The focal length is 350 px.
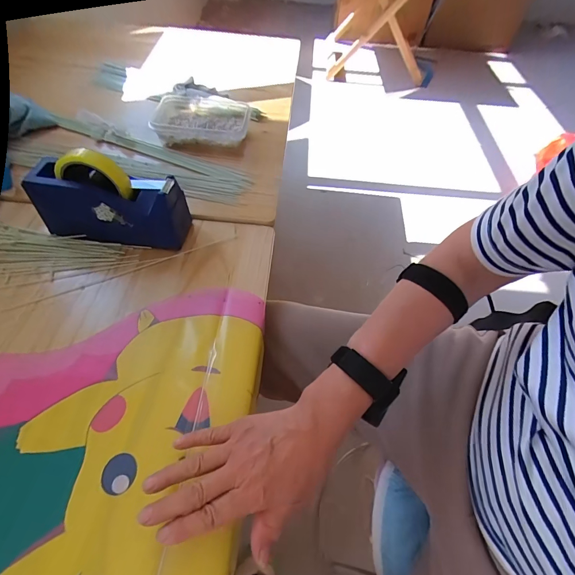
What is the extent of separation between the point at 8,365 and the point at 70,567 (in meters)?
0.229

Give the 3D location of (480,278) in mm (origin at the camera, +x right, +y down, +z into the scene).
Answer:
(182, -8, 327)

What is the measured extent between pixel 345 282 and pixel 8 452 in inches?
42.49

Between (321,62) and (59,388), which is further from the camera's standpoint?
(321,62)

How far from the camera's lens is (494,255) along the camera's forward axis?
0.287m

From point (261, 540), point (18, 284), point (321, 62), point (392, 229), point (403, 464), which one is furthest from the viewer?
point (321, 62)

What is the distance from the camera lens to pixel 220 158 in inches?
26.05

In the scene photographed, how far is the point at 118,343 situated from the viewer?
1.426 ft

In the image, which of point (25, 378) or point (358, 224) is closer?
point (25, 378)

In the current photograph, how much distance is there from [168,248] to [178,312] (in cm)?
11.4

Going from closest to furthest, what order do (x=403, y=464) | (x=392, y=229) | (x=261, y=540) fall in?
1. (x=261, y=540)
2. (x=403, y=464)
3. (x=392, y=229)

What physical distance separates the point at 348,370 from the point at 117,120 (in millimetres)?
818

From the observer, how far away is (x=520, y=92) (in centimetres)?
192.6

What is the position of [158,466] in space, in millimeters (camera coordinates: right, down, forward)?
(-133, 184, 357)

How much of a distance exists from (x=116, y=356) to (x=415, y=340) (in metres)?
0.345

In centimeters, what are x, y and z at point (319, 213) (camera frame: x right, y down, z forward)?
(12.9, -29.6, 137.9)

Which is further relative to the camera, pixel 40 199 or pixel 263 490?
pixel 40 199

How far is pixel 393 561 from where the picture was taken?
0.397m

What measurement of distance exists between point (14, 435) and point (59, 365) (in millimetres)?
80

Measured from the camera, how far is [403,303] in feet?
1.085

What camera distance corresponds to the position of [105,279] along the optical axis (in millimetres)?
495

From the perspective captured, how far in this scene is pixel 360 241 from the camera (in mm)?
1320

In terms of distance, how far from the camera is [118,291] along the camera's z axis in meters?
0.492
